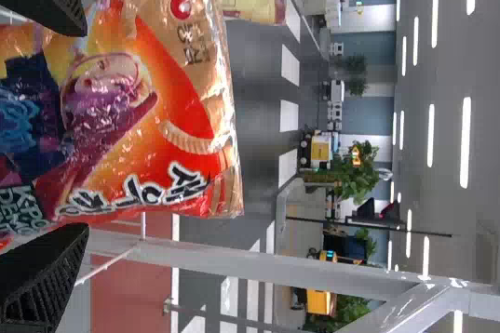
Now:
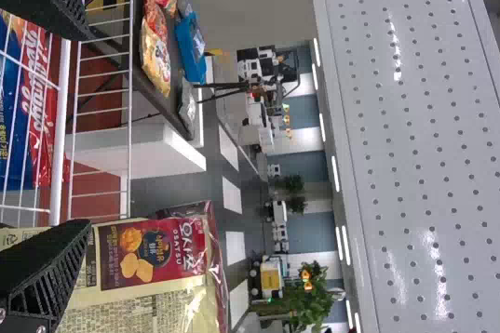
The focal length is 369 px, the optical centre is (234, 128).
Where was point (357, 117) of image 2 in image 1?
out of view
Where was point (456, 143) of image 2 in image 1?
out of view
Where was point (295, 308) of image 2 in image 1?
[341, 179]
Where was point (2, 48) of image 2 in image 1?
out of view
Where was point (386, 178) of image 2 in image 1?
out of view
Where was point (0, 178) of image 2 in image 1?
out of view
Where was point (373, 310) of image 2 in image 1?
out of view
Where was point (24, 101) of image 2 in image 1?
out of view
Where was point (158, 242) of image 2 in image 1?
out of view
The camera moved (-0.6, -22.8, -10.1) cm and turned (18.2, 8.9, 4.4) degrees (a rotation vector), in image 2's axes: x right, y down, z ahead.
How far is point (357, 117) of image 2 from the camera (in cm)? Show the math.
Match in image 1: out of view, so can't triangulate
Estimated depth: about 41.1 cm
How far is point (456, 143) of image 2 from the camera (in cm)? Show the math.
Match in image 1: out of view, so can't triangulate
Estimated depth: about 38.3 cm
